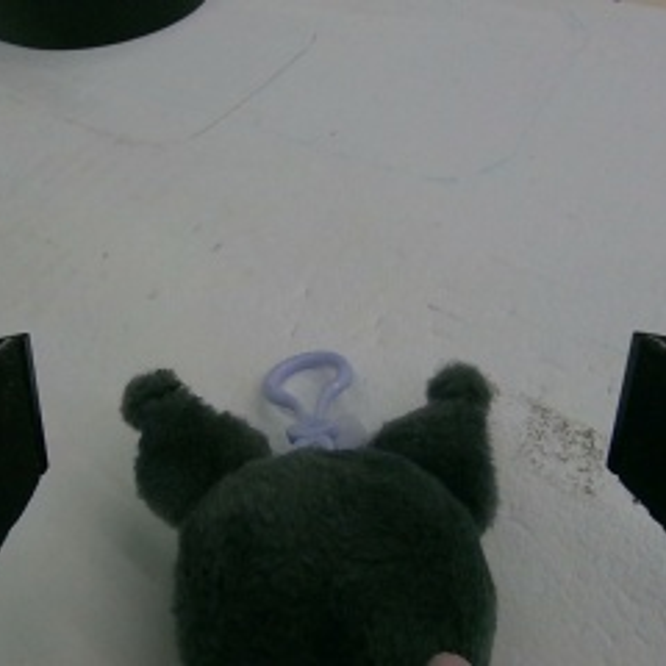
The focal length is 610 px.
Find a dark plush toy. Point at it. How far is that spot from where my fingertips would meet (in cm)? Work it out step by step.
Where the fingertips would meet: pixel (307, 367), depth ≈ 11.2 cm
Dark plush toy: pixel (331, 573), depth ≈ 10.4 cm
Forward = object depth - fingertip depth = 10.4 - 11.2 = -0.8 cm
Right of the fingertips ≈ 0.4 cm
Down from the fingertips ≈ 3.5 cm
Straight-line distance = sqrt(forward^2 + right^2 + down^2) = sqrt((-0.8)^2 + 0.4^2 + 3.5^2) = 3.6 cm
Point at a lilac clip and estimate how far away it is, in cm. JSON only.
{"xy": [314, 431], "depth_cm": 17.6}
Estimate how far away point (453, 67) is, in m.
0.31
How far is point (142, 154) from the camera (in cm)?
28.1
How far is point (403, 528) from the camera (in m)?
0.11
